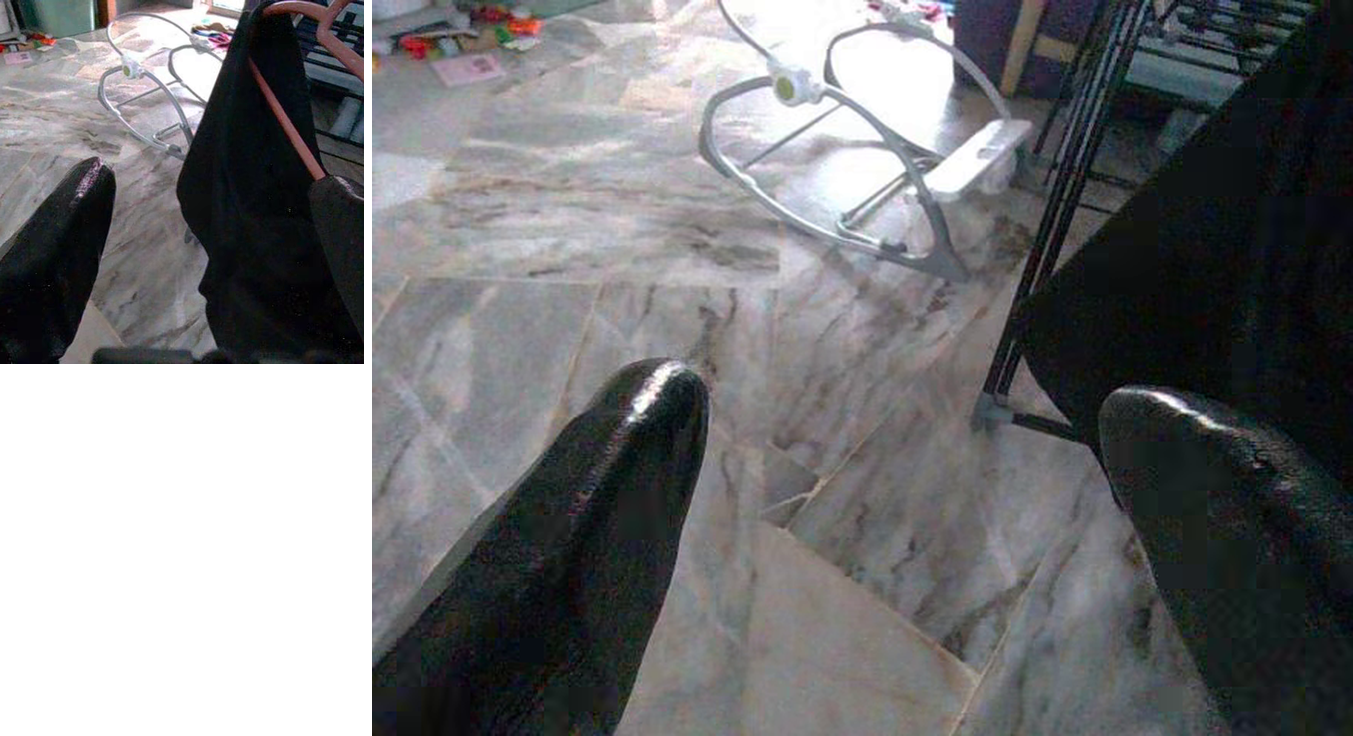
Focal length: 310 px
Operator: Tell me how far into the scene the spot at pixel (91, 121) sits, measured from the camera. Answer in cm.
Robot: 128.1 cm.
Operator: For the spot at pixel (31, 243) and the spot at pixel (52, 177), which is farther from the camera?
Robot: The spot at pixel (52, 177).
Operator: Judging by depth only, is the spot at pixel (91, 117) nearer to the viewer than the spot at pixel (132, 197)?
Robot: Nope.
